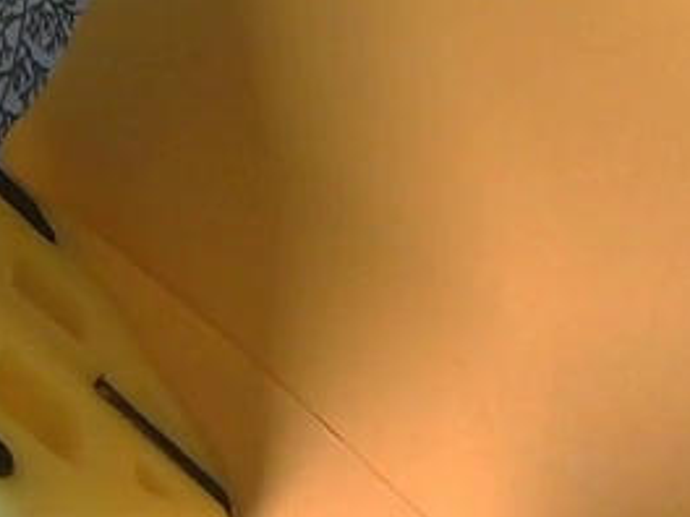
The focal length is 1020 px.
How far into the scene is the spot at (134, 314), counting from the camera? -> 119 millimetres
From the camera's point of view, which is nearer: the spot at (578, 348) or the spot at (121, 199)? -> the spot at (578, 348)
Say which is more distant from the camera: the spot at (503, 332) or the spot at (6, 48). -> the spot at (6, 48)
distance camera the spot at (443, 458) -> 98 millimetres
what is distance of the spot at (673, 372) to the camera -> 86 millimetres
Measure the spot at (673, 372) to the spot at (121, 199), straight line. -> 66 millimetres
